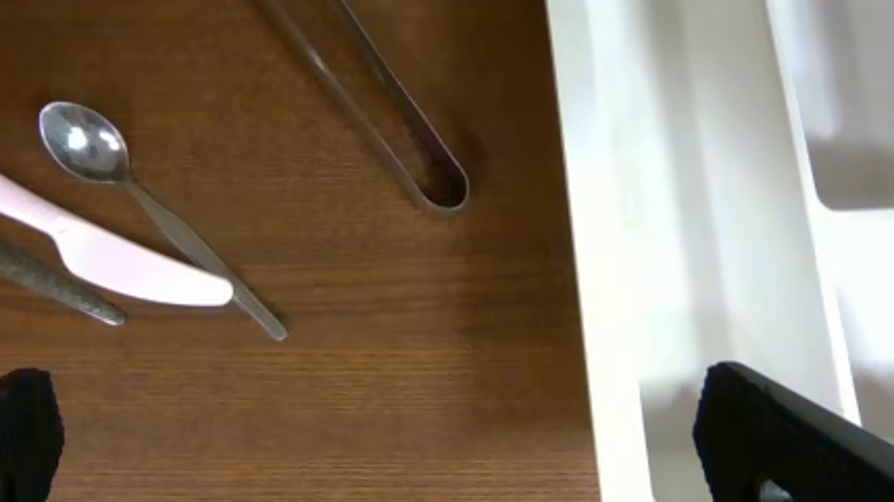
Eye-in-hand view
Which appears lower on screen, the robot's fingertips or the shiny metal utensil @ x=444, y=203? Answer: The robot's fingertips
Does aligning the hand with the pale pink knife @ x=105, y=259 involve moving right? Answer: No
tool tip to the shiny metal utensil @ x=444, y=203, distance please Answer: 8.1 inches
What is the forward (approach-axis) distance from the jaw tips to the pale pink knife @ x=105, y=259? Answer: 6.6 inches
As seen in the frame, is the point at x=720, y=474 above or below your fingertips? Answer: Below
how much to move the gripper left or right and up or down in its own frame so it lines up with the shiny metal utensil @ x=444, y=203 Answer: Right: 1.1 inches, down: 2.9 inches
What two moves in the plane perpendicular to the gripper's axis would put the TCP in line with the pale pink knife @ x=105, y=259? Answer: Left: 4.6 inches, down: 3.5 inches
